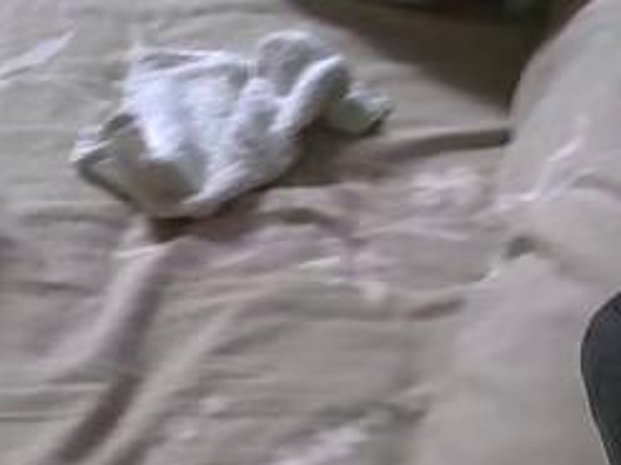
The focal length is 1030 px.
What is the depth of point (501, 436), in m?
0.37
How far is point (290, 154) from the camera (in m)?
0.62
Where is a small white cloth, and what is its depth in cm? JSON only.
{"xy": [207, 129], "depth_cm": 63.7}
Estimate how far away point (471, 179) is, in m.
0.62
